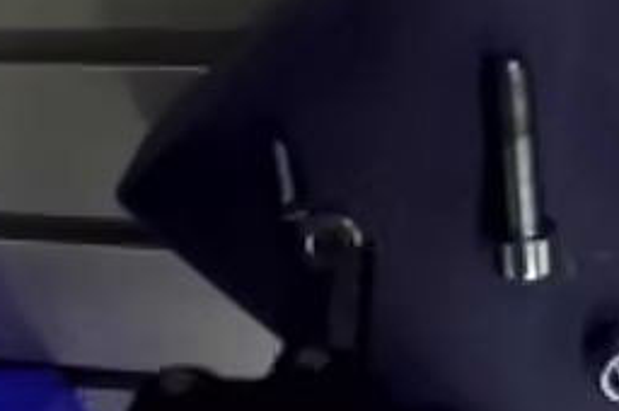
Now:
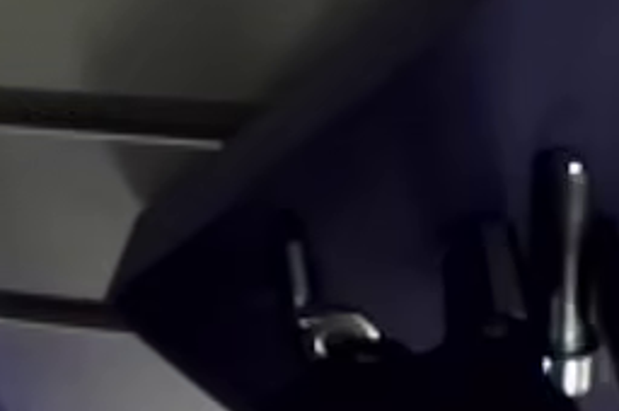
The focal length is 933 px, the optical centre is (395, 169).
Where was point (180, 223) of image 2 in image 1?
[177, 132]
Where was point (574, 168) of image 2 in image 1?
[512, 65]
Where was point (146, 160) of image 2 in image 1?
[151, 86]
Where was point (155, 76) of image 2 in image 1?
[155, 12]
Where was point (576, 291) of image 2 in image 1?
[530, 179]
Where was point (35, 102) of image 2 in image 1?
[56, 44]
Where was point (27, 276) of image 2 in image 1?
[54, 200]
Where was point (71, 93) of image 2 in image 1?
[86, 33]
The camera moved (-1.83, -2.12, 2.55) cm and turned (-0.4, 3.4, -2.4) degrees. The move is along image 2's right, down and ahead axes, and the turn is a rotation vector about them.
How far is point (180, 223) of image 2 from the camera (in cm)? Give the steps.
In image 1: (177, 132)
Lens distortion: small
With the camera's turn undone = (177, 132) rotated by (0.4, -3.4, 2.4) degrees = (120, 114)
Disparity in y = 114 - 223 = -109 px
Pixels from centre = 114 - 169 = -55 px
Depth = (focal length * move down - pixels from centre * move ahead) / disparity = (933 * (-2.12) - (-55) * 2.55) / (-109) = (-1977.96 - (-140.25)) / (-109) = -1837.71 / (-109) = 16.9 cm
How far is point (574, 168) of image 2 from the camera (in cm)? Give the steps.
In image 1: (512, 65)
Lens distortion: small
With the camera's turn undone = (512, 65) rotated by (0.4, -3.4, 2.4) degrees = (461, 63)
Disparity in x = 461 - 574 = -113 px
Pixels from centre = 461 - 395 = 66 px
Depth = (focal length * move right - pixels from centre * move ahead) / disparity = (933 * (-1.83) - 66 * 2.55) / (-113) = (-1707.39 - 168.3) / (-113) = -1875.69 / (-113) = 16.6 cm
